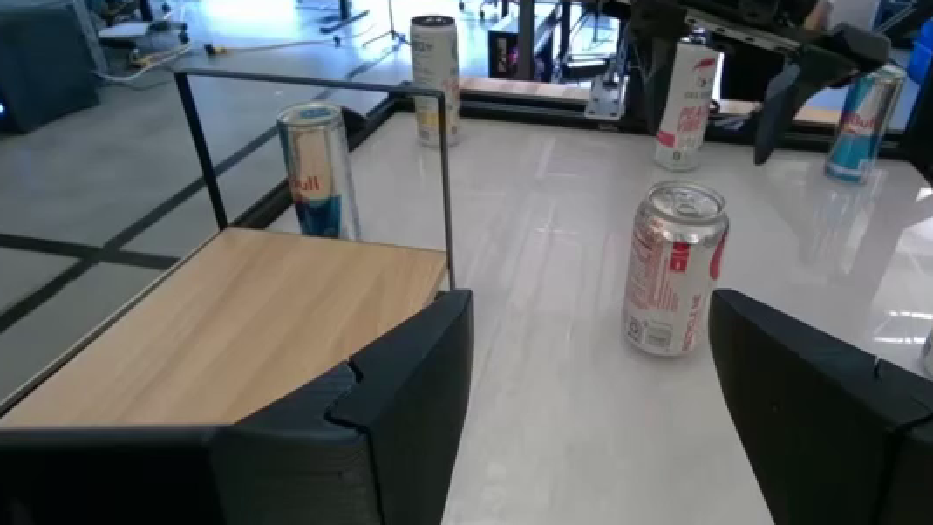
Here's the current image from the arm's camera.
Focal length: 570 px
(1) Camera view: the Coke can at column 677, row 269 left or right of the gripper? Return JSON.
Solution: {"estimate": "right"}
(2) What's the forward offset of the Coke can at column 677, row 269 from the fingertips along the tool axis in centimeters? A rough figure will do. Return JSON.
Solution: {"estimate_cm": 25}
